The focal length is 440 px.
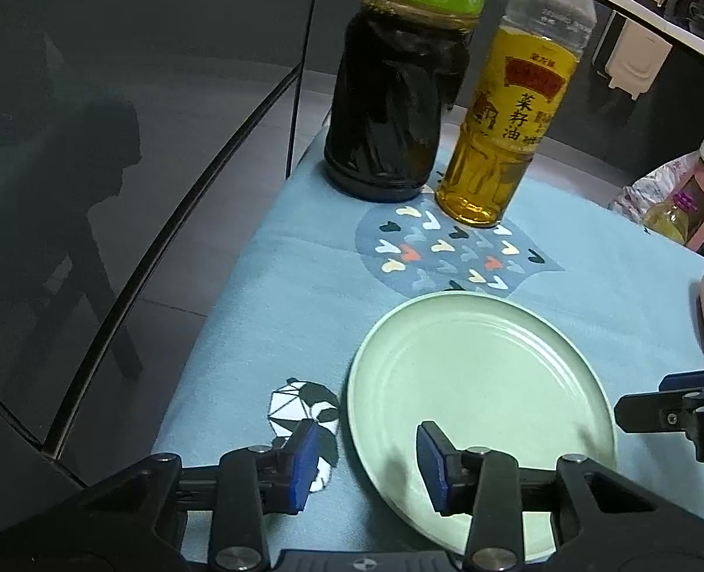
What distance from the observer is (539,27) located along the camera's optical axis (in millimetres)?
205

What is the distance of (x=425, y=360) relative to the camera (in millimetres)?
217

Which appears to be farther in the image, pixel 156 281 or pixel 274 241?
pixel 156 281

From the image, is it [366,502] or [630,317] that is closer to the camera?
[366,502]

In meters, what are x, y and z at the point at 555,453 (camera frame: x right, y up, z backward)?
(0.104, -0.083, -0.194)

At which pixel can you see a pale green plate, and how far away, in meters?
[482, 399], 0.209 meters

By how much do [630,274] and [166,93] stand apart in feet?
1.354

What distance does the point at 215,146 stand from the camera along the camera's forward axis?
46.8 centimetres

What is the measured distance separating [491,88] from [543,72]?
0.116 feet

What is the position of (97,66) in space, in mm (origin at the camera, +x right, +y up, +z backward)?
(-154, 138, -211)

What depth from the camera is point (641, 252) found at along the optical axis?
0.348 metres

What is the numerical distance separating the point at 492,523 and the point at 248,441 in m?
0.134

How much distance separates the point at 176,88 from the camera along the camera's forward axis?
1.078ft

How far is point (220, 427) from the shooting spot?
0.180 m

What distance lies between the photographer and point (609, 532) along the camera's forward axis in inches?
2.19

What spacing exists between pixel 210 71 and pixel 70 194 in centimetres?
22.2

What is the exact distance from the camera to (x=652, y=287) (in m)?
0.316

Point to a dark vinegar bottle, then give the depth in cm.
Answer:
(400, 84), 24.5 cm

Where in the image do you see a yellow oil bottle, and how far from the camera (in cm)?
[505, 119], 25.0 cm

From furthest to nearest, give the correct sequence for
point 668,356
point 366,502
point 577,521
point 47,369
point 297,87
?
point 297,87 > point 668,356 > point 47,369 > point 366,502 > point 577,521
